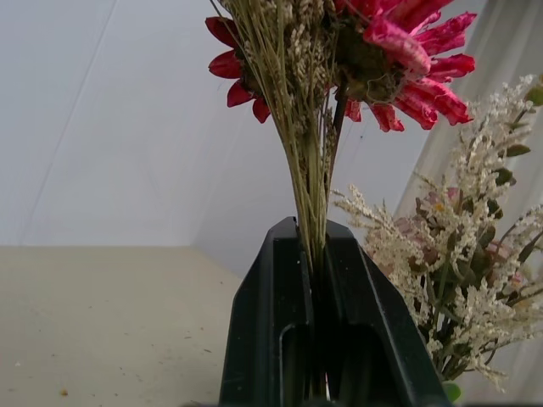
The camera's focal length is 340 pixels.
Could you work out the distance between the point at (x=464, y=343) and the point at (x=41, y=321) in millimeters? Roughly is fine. ~402 mm.
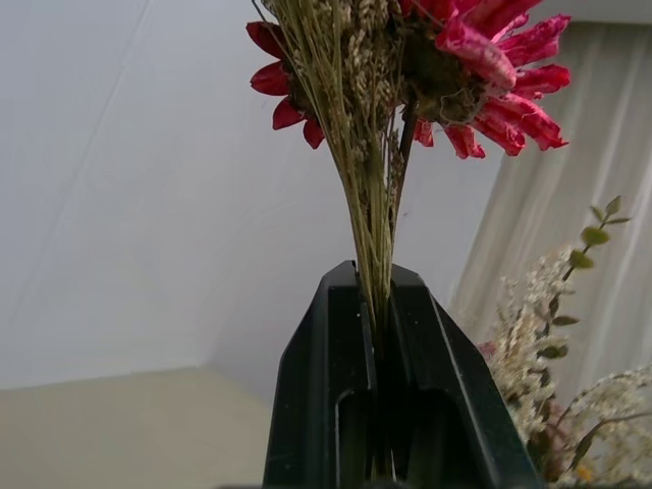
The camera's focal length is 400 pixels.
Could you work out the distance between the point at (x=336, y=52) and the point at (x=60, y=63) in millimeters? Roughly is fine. ~482 mm.
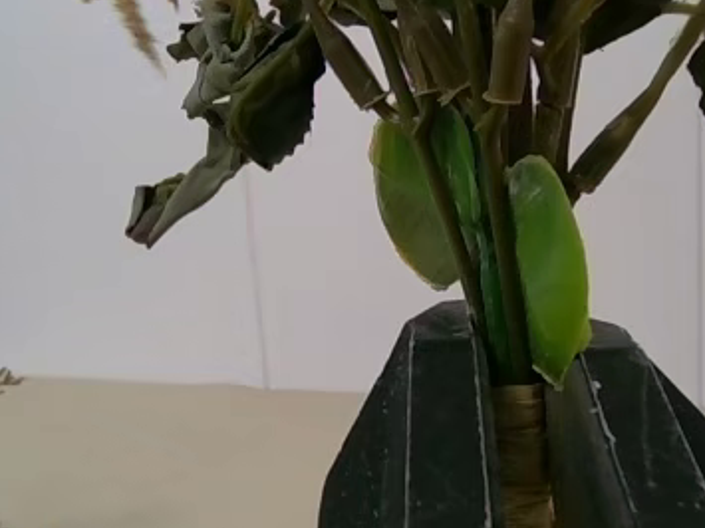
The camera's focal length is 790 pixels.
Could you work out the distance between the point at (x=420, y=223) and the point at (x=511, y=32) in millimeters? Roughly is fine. ~26 mm.
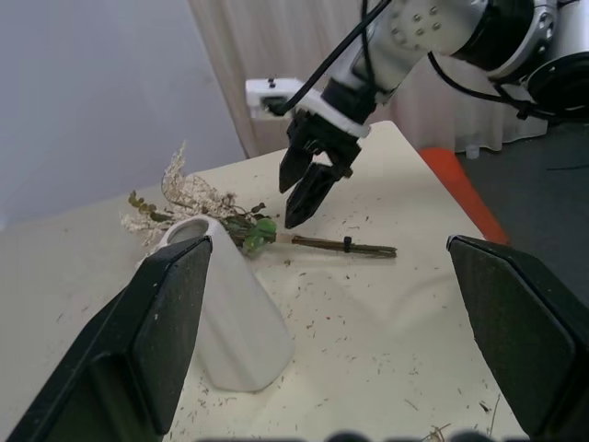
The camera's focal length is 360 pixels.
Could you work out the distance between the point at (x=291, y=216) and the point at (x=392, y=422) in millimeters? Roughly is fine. ~204 mm.
